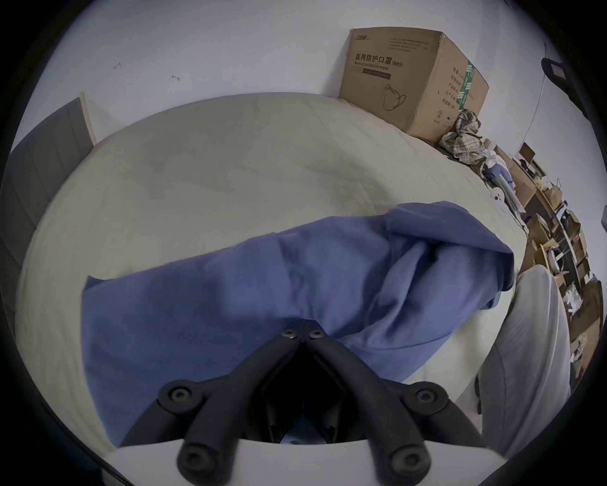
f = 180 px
Tell me the distance from the viewpoint to the point at (269, 308). [meters]

0.122 metres

does the camera sit more than 0.06 metres from the point at (184, 257)

yep

Measure the point at (269, 308) to the point at (419, 286), straight line. [meters]

0.110 metres

Which one is more in the foreground, the point at (414, 364) or the point at (201, 174)?

the point at (414, 364)

